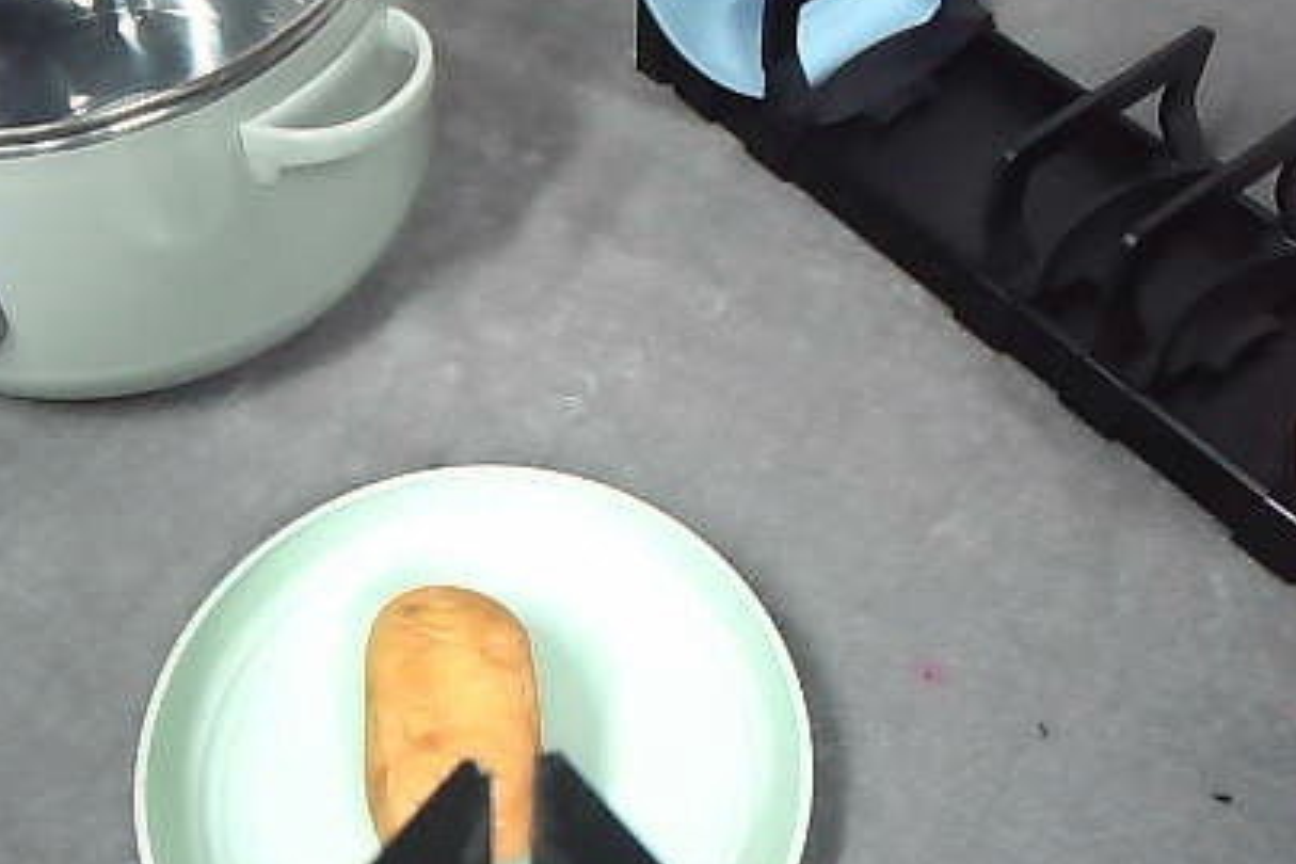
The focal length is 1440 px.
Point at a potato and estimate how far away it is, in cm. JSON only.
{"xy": [449, 654], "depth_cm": 41.5}
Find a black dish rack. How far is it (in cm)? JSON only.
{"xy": [1188, 318], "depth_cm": 51.0}
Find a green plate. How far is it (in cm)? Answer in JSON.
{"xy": [667, 686], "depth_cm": 45.9}
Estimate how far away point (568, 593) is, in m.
0.480
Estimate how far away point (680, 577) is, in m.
0.470
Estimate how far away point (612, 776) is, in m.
0.444
